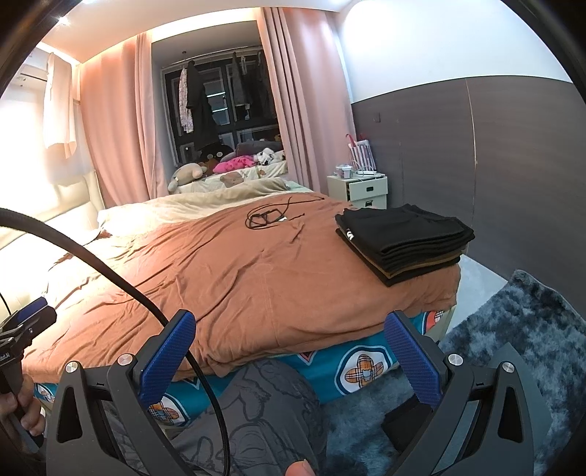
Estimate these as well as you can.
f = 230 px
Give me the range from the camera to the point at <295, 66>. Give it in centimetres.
118.1 cm
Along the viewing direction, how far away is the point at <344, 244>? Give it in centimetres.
53.4 cm
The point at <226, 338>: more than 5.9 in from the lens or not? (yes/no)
yes
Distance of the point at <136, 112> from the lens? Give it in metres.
1.062 m
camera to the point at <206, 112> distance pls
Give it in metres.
1.473 m
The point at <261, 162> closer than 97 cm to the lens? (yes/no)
no
